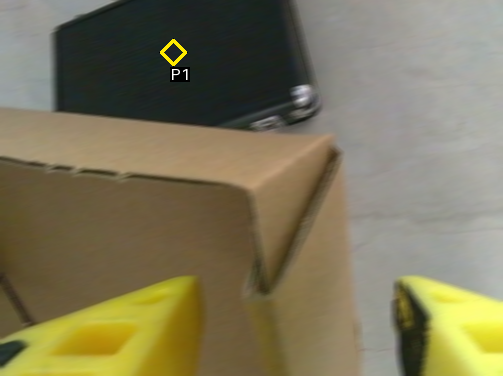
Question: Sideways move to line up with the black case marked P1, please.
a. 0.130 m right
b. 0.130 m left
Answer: b.

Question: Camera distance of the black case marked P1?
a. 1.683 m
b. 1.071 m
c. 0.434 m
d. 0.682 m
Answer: c.

